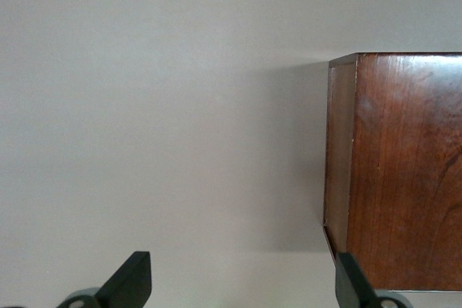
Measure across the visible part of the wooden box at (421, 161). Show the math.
True size ≈ 34.0 cm
Opposite edges: (421, 53), (421, 290)
Size in pixels = 290 − 53 = 237 px
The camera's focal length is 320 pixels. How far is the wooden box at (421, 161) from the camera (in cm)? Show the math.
Depth = focal length × true size / size in pixels = 320 × 34.0 / 237 = 45.9 cm
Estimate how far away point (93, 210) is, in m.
0.690
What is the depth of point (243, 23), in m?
0.595
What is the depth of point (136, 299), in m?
0.134
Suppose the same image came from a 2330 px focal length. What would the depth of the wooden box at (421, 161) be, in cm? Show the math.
Depth = focal length × true size / size in pixels = 2330 × 34.0 / 237 = 334.3 cm
